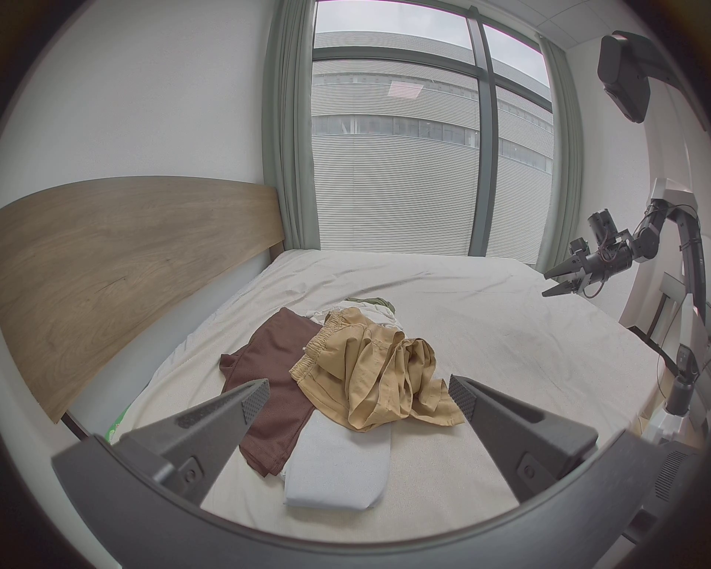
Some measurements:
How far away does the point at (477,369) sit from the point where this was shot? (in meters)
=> approx. 0.408 m
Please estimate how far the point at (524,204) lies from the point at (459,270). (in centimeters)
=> approx. 111.5 cm
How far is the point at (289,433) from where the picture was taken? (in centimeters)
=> approx. 24.9 cm
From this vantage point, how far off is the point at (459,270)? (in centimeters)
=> approx. 105.0 cm
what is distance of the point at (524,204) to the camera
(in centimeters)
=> approx. 128.0 cm
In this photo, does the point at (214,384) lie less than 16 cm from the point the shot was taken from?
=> nope
